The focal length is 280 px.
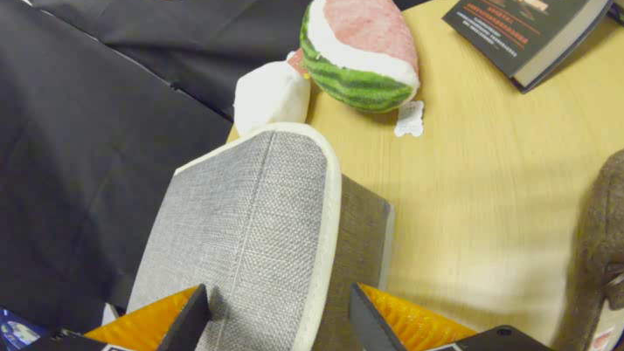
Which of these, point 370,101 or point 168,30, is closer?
point 370,101

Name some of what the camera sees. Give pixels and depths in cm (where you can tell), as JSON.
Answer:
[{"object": "box lid", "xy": [245, 259]}, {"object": "desk", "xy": [489, 181], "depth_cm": 23.3}]

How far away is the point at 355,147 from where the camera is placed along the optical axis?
14.92 inches

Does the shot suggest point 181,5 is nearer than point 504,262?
No

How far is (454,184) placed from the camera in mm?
259

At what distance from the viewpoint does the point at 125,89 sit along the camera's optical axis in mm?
764

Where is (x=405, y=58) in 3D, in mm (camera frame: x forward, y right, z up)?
(276, 106, 148)

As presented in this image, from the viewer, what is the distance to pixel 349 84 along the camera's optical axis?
30.6cm

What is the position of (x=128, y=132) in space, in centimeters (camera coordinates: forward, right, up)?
(79.9, -61.8, 16.7)

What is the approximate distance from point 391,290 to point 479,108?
0.802 ft

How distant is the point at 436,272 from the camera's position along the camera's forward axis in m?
0.23

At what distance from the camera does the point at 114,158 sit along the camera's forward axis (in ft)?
2.56

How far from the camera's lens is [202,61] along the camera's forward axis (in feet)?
2.57

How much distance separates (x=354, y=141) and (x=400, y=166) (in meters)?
0.09

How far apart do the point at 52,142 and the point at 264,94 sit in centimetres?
80.4

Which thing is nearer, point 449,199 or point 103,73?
point 449,199

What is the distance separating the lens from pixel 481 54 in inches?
11.55

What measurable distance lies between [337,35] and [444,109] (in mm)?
164
